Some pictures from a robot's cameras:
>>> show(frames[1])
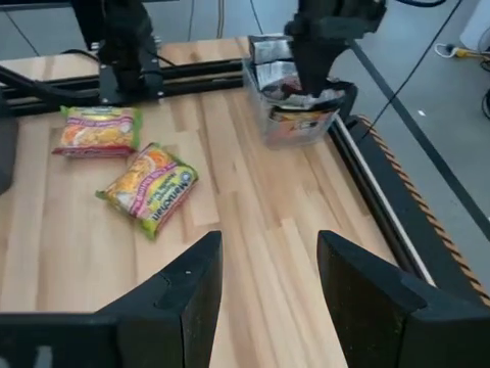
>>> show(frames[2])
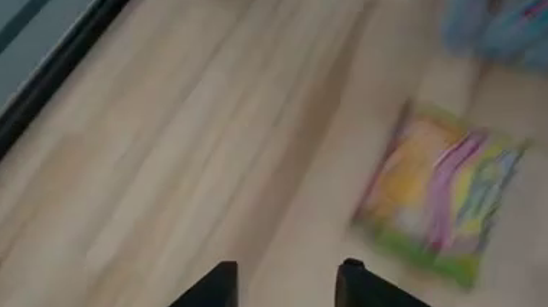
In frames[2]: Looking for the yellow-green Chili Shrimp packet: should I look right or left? right
